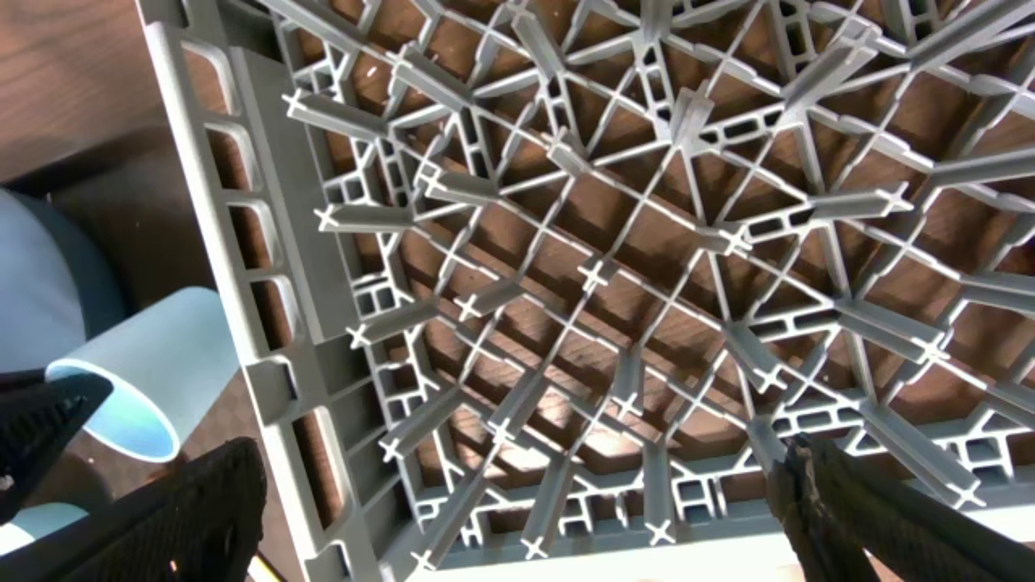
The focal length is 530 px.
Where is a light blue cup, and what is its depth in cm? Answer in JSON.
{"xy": [164, 356], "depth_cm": 28.5}
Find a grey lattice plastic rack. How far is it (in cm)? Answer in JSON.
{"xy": [408, 524], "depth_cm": 32.2}
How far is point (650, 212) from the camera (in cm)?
27.9
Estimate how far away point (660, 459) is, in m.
0.285
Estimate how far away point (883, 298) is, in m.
0.257
